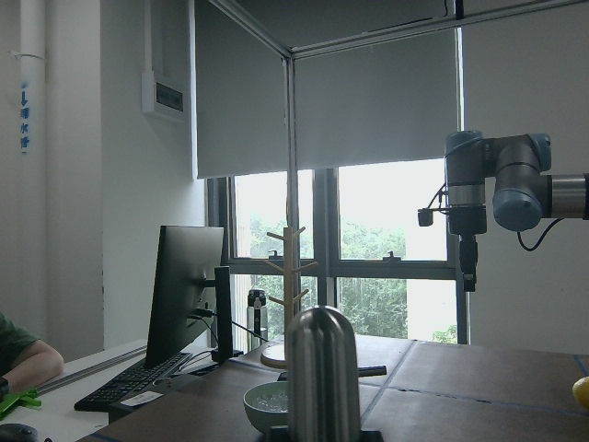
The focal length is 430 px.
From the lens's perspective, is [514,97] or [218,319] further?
[514,97]

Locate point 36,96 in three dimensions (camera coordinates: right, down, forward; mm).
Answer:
(-1318, -649, 2173)

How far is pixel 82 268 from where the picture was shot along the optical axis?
212.4cm

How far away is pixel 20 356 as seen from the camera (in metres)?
1.20

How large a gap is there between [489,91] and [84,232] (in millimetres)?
2092

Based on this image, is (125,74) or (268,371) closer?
(268,371)

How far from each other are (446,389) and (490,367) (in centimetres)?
20.3

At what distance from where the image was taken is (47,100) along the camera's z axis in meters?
2.22

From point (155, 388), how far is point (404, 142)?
68.57 inches

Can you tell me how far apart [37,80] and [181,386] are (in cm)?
192.2

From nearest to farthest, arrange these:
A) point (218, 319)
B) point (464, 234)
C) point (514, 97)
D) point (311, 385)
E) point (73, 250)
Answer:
1. point (311, 385)
2. point (464, 234)
3. point (218, 319)
4. point (514, 97)
5. point (73, 250)

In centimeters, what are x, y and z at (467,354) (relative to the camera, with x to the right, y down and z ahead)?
(45.7, 34.7, 113.7)

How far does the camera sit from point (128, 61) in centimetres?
231.2

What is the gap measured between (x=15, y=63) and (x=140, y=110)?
2.127 feet

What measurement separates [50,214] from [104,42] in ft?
3.01

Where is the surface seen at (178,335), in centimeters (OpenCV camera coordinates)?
(-29.2, 28.0, 107.1)

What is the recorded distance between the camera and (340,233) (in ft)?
8.43

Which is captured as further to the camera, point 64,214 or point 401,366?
point 64,214

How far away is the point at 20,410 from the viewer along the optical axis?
1.00 metres

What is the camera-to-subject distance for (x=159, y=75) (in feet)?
8.14

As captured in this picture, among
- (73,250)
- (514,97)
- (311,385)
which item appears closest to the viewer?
(311,385)

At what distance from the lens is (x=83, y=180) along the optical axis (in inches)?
83.82

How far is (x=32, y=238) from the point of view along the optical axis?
2.13 meters
